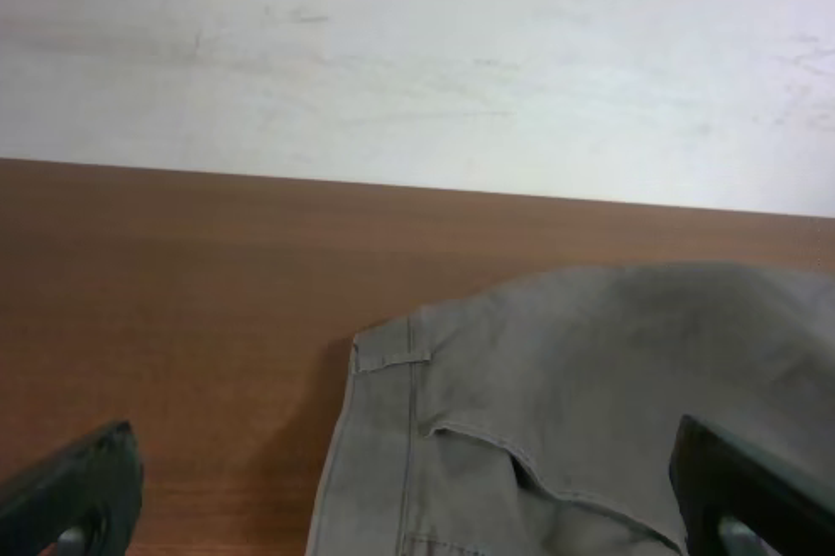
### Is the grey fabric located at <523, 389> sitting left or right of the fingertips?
right

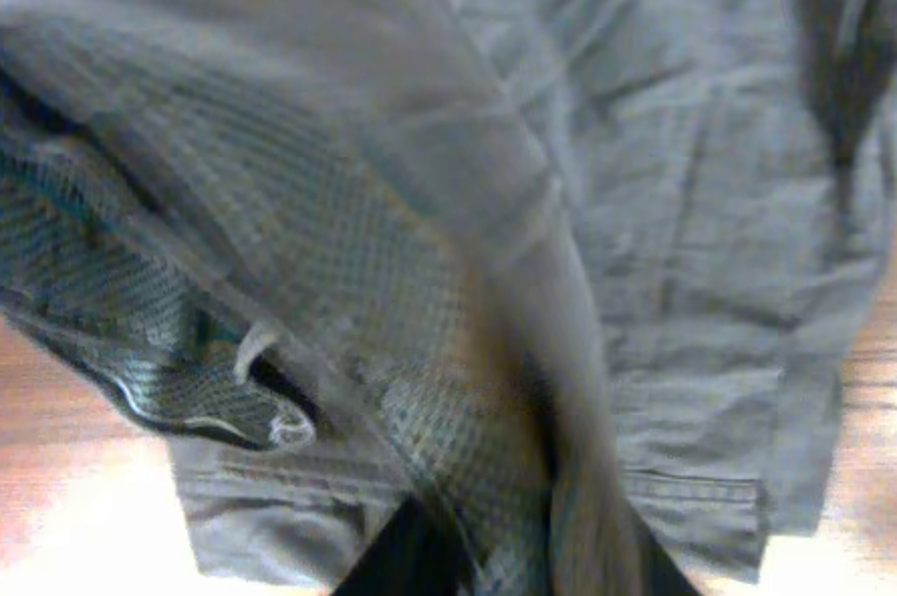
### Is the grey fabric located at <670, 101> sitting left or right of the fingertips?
right

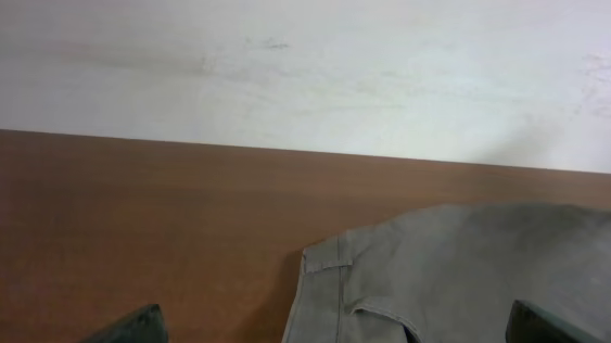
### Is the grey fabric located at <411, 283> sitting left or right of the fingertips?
right

